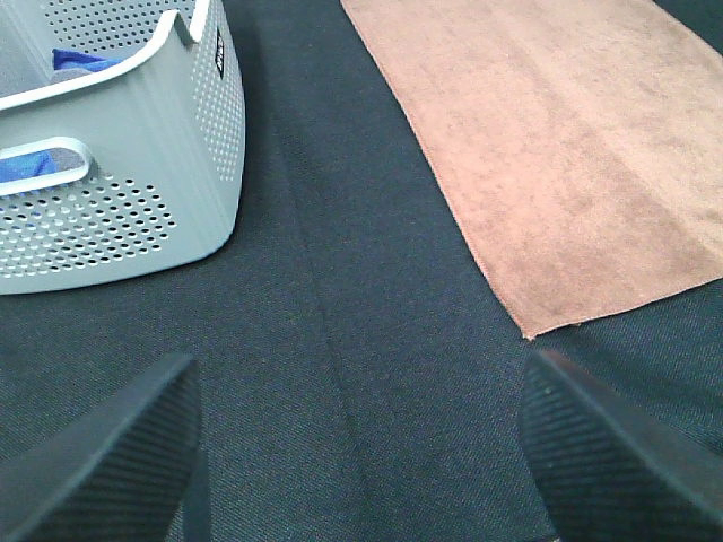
How far does the camera sit from the spot at pixel (651, 465)? [inches] Answer in JSON. -> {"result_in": 3.0}
How much is the distance from the spot at pixel (295, 370) to the spot at pixel (251, 419)? [inches] Answer in JSON. -> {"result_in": 1.6}
What's the length of the vector from the spot at pixel (166, 218) to the spot at pixel (539, 36)? [inches] Answer in JSON. -> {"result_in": 17.1}
Say whether the spot at pixel (89, 516) sits closer to the lens than the spot at pixel (166, 218) does. Answer in JSON. -> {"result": true}
depth from camera for the spot at pixel (539, 36)
[inches] Answer in JSON. -> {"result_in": 23.3}
How far back from the lens is the spot at pixel (251, 419)? [inches] Answer in JSON. -> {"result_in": 13.5}
Which sits closer to the camera, the spot at pixel (295, 370) or the spot at pixel (454, 121), in this frame? Answer in JSON. -> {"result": "spot at pixel (295, 370)"}
How far off is the spot at pixel (454, 121) from the spot at pixel (651, 465)? [inches] Answer in JSON. -> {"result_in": 18.4}
